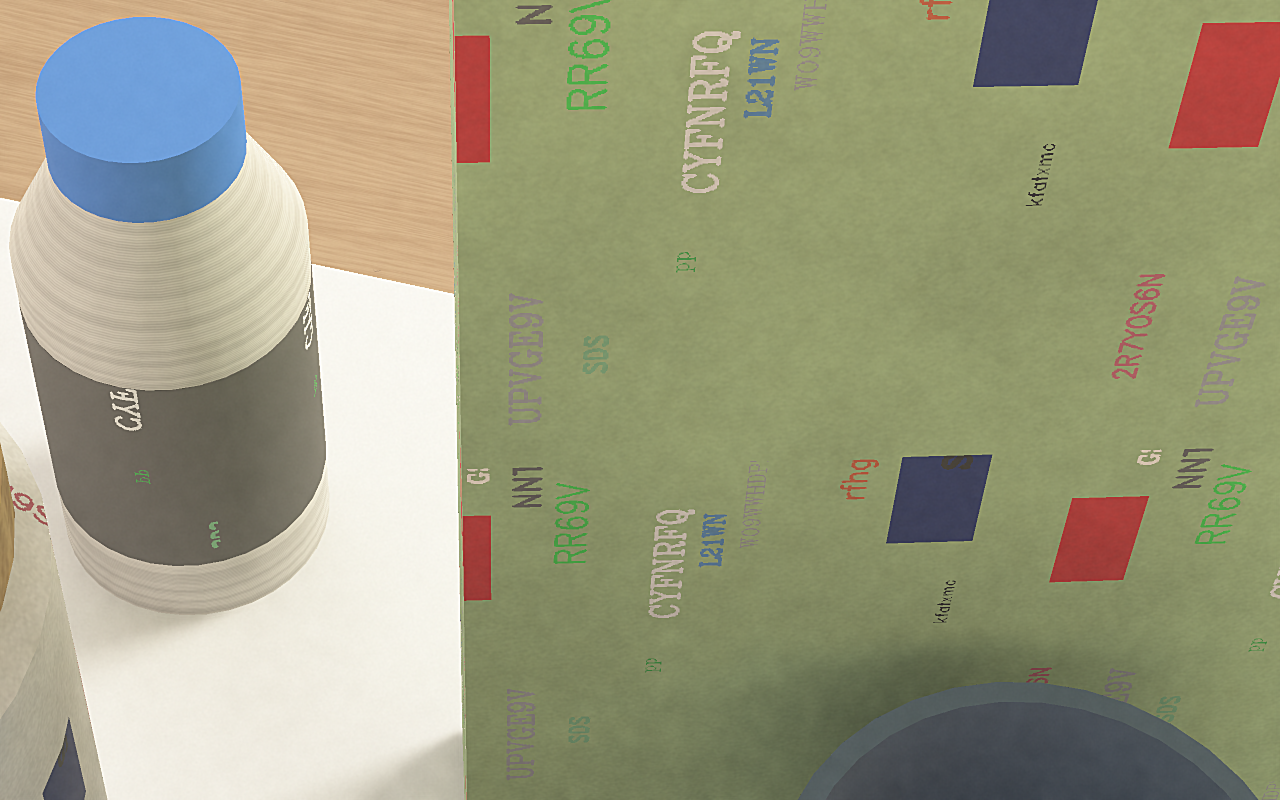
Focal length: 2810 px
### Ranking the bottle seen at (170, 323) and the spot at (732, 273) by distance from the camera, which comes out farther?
I think the bottle seen at (170, 323).

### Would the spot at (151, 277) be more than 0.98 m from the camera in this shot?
No

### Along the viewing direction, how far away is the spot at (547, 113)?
It's about 0.284 m away.

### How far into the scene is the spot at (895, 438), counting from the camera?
Close to 0.331 m.

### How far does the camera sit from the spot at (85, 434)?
Around 0.447 m.

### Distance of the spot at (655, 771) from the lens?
It's 0.389 m away.

